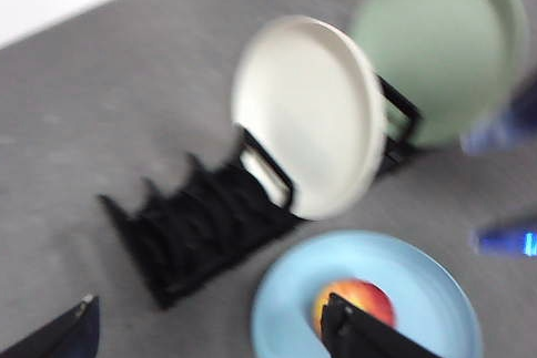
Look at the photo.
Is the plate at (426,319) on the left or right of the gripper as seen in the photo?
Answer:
Right
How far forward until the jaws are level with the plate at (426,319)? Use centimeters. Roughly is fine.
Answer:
30 cm
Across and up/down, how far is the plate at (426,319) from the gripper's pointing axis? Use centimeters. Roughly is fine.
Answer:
20 cm to the right and 19 cm down
